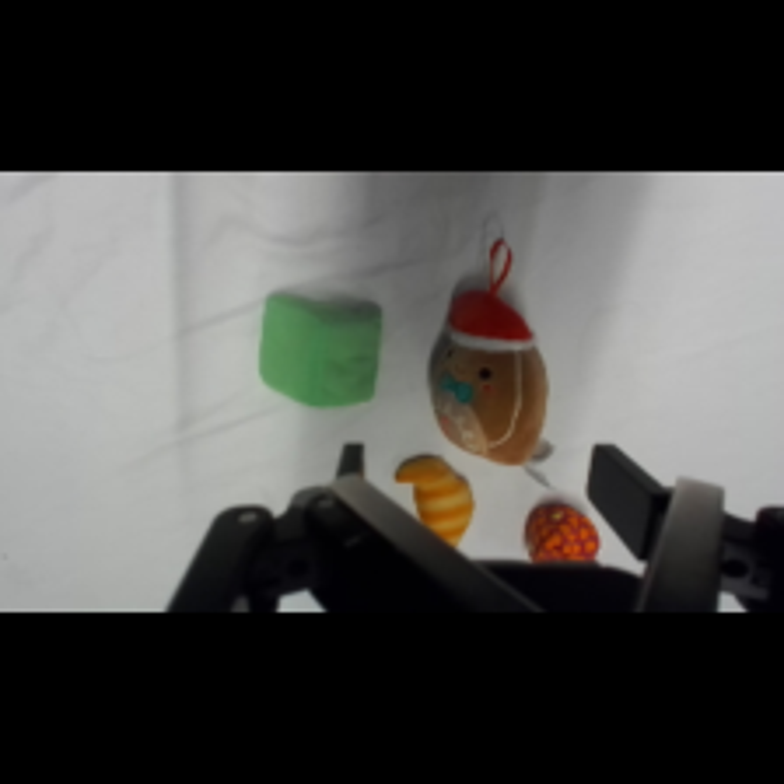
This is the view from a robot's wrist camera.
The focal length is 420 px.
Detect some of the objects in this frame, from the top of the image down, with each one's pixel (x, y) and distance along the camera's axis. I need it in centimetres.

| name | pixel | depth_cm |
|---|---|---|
| green cube | [313, 351] | 34.5 |
| brown gingerbread plush toy | [488, 383] | 31.7 |
| orange striped toy | [446, 505] | 41.5 |
| orange striped toy | [554, 533] | 42.0 |

